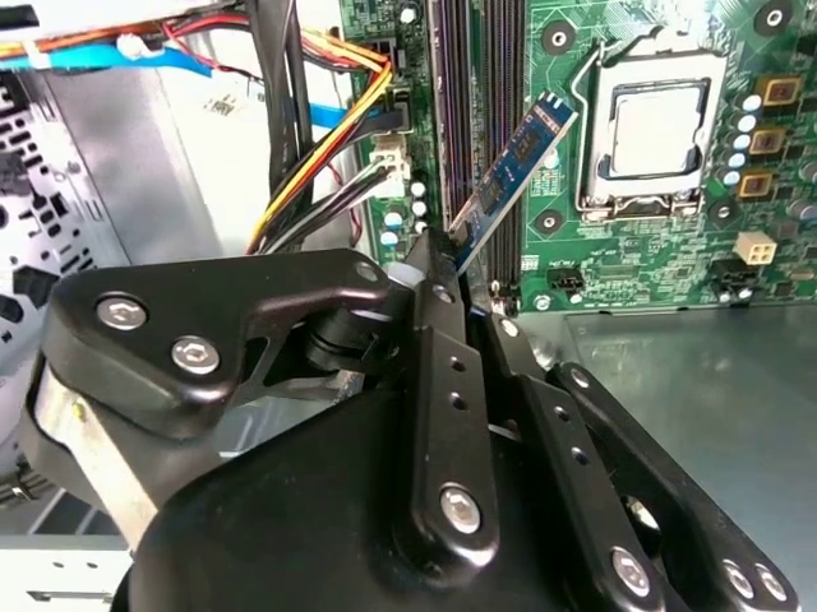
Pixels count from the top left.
the processor socket width, estimated (centimetres) = 4.7
the processor socket maximum length (centimetres) = 7.3
